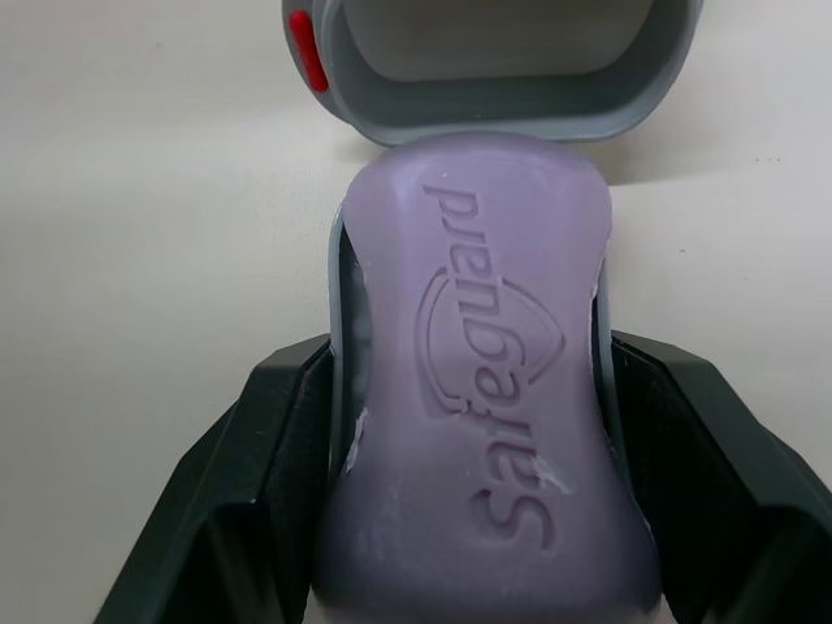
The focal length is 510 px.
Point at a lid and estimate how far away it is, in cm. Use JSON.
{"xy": [562, 70], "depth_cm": 10.4}
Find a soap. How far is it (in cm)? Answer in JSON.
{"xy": [481, 507], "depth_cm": 6.5}
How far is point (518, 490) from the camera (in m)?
0.065
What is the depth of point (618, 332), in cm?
9.1
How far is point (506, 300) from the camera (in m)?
0.077
